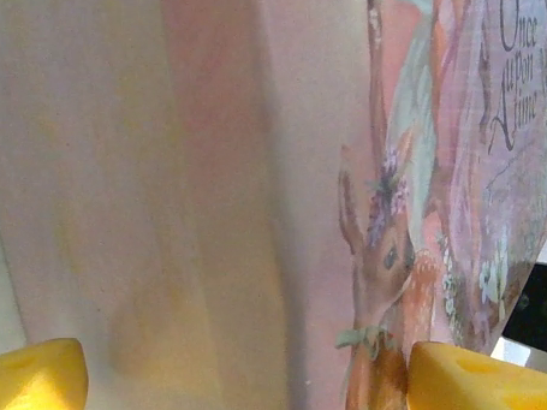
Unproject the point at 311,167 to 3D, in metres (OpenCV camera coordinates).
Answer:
(0.005, -0.005, 0.068)

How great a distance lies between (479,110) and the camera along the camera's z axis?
138 millimetres

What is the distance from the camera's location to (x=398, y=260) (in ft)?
0.31

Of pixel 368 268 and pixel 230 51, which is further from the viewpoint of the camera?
pixel 368 268

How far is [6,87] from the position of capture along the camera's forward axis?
93mm

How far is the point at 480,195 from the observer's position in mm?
144

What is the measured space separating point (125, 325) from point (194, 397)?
0.02 m

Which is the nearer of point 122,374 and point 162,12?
point 162,12

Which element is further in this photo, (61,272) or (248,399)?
(61,272)

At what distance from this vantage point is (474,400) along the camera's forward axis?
0.07m

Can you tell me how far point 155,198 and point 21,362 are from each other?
0.04 m

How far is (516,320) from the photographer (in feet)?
0.81

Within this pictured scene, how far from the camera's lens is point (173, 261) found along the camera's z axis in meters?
0.08

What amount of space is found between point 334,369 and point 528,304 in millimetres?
207

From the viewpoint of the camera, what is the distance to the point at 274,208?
65 mm

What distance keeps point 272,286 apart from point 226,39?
3.5 centimetres

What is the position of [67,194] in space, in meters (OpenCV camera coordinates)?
(-0.041, -0.002, 0.091)

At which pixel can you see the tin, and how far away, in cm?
(225,141), 6.6 cm
